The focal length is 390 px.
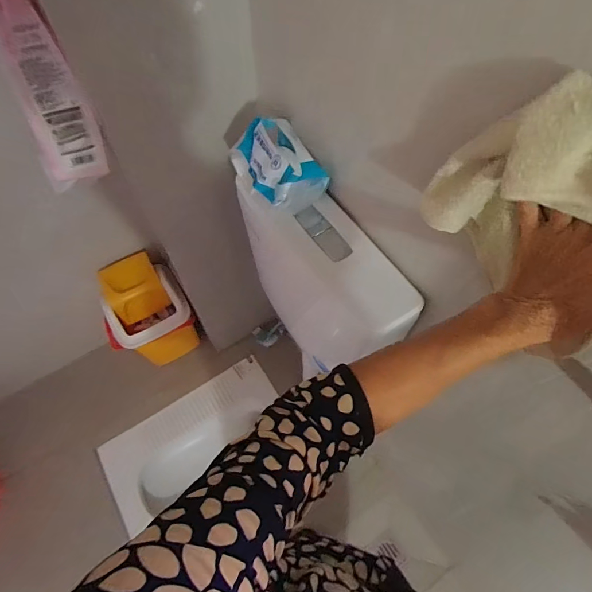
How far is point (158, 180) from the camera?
2.608 feet

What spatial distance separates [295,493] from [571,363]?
0.949 feet

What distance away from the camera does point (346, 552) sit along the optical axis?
45.5 centimetres

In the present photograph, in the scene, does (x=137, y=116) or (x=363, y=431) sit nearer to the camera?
(x=363, y=431)

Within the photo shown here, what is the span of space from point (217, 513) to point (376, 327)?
0.36 m

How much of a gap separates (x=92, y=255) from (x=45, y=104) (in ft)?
3.05

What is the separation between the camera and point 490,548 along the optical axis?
107.8cm

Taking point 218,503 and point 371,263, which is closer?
point 218,503

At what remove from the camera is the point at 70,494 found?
4.370 feet

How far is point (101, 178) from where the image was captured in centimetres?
68.0

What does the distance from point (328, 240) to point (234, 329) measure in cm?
84.4

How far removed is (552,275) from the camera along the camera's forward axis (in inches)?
11.16

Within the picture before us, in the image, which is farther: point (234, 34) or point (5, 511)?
point (5, 511)

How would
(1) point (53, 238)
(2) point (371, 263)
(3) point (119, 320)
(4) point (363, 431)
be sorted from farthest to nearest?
(1) point (53, 238), (3) point (119, 320), (2) point (371, 263), (4) point (363, 431)

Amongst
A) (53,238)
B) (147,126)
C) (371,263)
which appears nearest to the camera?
(371,263)

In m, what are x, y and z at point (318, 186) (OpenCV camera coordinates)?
(0.032, -0.157, 0.551)

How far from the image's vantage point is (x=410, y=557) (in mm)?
1153

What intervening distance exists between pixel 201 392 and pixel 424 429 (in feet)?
2.46

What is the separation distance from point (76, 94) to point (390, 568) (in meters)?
0.75

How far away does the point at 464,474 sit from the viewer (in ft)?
3.76

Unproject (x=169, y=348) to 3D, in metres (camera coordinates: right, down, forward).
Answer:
(-0.435, 0.180, 1.326)

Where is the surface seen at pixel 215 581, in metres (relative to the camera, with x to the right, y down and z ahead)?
(-0.042, 0.148, 0.199)

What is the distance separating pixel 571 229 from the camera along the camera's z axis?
27.3 cm
